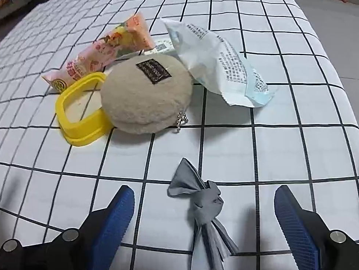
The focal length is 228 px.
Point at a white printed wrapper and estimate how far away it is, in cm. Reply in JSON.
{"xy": [221, 63], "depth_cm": 14.5}
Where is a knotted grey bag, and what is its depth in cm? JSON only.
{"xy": [206, 217], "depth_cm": 12.7}
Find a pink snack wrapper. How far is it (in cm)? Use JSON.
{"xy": [99, 56], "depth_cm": 20.6}
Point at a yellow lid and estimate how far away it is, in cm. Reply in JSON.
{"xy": [83, 123], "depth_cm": 16.7}
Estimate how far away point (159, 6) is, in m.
0.309
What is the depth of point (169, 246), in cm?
12.9
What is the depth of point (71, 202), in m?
0.148
